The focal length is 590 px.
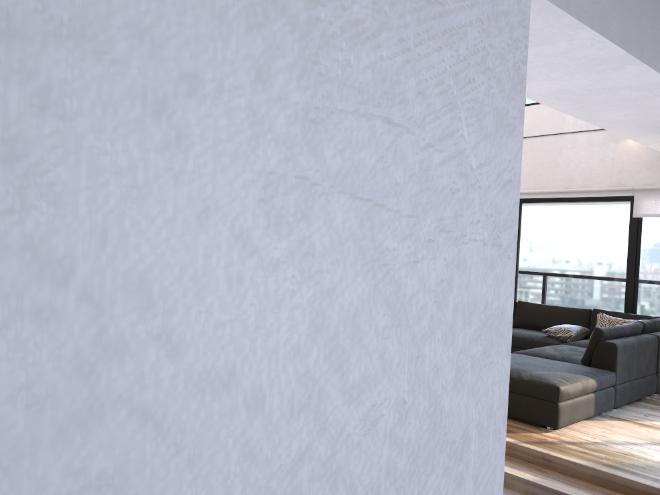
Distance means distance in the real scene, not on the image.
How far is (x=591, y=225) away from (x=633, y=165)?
0.87 metres

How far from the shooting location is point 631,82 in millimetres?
2547

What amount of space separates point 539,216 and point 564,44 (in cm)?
617

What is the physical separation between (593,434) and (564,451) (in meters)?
0.55

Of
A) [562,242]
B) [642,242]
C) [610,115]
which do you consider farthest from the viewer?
[562,242]

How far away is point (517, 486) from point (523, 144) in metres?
5.47

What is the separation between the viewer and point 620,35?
7.00 ft

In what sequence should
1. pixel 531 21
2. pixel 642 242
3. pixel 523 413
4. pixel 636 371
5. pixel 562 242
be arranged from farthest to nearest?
pixel 562 242 > pixel 642 242 > pixel 636 371 > pixel 523 413 > pixel 531 21

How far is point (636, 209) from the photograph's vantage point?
22.8ft

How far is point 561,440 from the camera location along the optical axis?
4.14 metres

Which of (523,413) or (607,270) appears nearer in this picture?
(523,413)

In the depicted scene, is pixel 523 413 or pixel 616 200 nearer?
pixel 523 413

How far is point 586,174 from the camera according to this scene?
7427 mm

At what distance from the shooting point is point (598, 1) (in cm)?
200

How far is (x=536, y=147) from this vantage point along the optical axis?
7.95 metres

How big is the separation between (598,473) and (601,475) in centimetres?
2

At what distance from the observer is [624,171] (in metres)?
7.09

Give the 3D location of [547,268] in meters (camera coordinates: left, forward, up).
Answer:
(-2.89, 7.86, -0.28)

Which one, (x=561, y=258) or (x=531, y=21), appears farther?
(x=561, y=258)

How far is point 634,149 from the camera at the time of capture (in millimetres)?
7017

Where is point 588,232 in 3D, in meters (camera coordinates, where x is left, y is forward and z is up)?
(-3.27, 7.47, 0.19)

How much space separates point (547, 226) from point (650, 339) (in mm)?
2649

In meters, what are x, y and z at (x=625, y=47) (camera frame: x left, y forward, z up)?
(-1.08, 2.17, 0.73)
